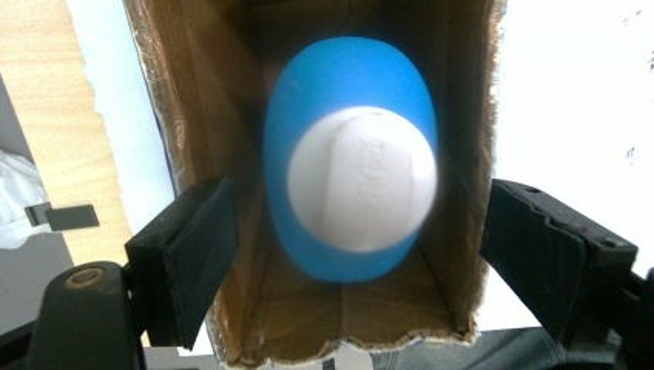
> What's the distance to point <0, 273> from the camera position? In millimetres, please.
1063 mm
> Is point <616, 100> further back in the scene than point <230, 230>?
Yes
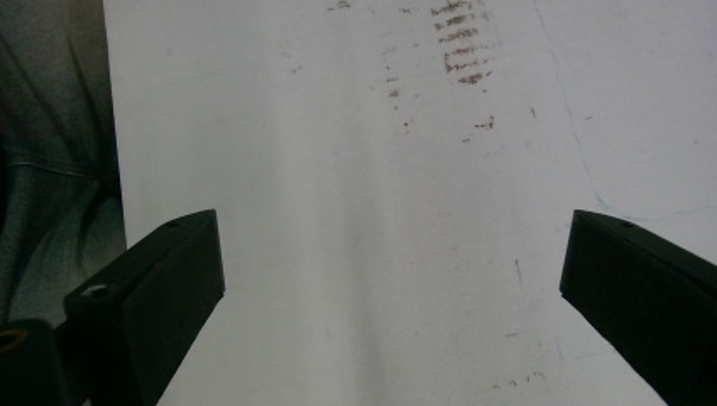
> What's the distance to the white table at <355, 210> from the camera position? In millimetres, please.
232 mm
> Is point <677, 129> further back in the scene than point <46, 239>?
No
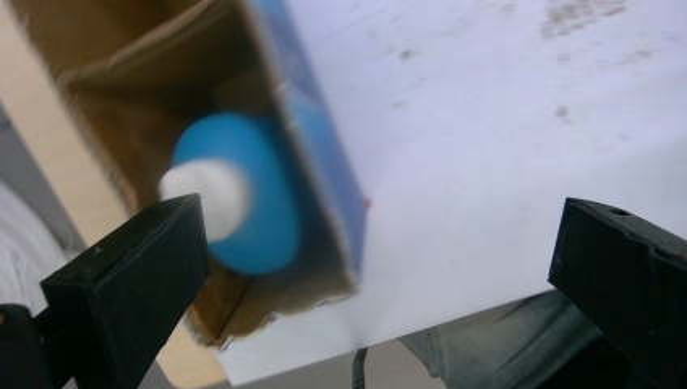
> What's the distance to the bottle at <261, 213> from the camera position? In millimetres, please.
161 mm
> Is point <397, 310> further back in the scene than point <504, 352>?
No
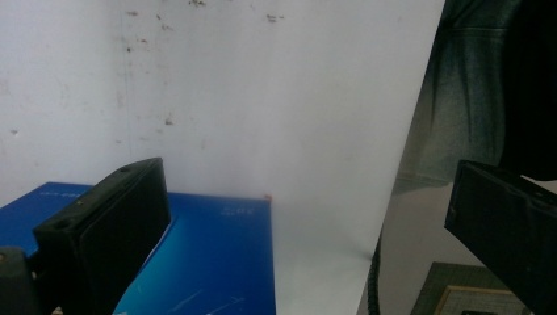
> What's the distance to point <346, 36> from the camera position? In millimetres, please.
273 mm
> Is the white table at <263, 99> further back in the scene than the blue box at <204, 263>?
Yes
